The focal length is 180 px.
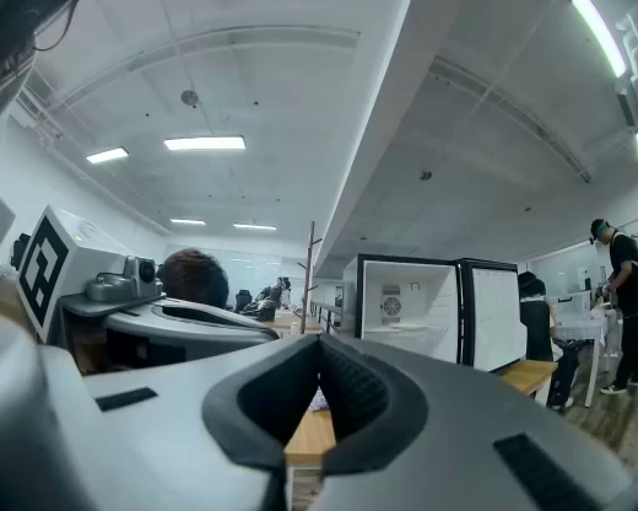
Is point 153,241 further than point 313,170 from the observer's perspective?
Yes

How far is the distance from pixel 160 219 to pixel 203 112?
4097mm

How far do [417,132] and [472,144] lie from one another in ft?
3.196

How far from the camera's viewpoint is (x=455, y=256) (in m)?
4.991

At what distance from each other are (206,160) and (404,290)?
12.649 feet

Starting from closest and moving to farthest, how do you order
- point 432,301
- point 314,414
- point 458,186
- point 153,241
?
point 314,414 < point 432,301 < point 458,186 < point 153,241

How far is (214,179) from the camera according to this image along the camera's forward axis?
350.7 centimetres

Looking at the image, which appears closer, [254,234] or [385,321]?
[385,321]

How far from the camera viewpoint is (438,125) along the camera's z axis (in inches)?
77.91

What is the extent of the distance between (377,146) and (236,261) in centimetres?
463.3

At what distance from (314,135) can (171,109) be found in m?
2.281

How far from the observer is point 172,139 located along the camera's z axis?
1.669m

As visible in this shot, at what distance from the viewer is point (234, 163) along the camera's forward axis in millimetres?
3131

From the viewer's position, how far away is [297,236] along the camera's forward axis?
5.072 metres

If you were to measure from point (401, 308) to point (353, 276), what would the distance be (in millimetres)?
323

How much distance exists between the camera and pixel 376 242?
5022mm

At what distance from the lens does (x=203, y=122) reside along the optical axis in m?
2.181

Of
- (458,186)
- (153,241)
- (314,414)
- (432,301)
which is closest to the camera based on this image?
(314,414)

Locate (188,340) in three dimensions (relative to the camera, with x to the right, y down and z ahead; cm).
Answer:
(-6.9, 4.6, 8.2)

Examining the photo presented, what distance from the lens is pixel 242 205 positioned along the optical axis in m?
4.472

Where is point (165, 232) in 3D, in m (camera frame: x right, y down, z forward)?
(-4.644, -0.636, 4.634)

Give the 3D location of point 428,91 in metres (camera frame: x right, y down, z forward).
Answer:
(1.315, -1.942, 1.548)

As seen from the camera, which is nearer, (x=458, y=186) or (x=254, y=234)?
(x=458, y=186)
